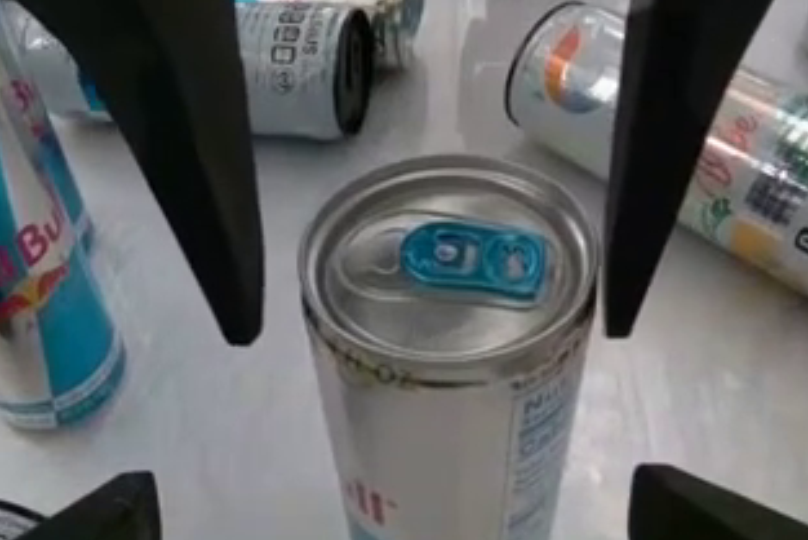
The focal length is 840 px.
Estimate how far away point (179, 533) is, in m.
0.271
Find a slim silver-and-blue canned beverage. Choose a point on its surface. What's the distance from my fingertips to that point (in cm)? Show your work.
Where the fingertips would meet: at (394, 516), depth ≈ 10.9 cm
Slim silver-and-blue canned beverage: at (447, 406), depth ≈ 14.0 cm
Forward = object depth - fingertip depth = 14.0 - 10.9 = 3.1 cm
Right of the fingertips ≈ 1.2 cm
Down from the fingertips ≈ -1.3 cm
Distance = √(forward² + right² + down²) = √(3.1² + 1.2² + (-1.3)²) = 3.6 cm
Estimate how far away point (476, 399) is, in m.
0.138
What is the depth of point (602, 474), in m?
0.263
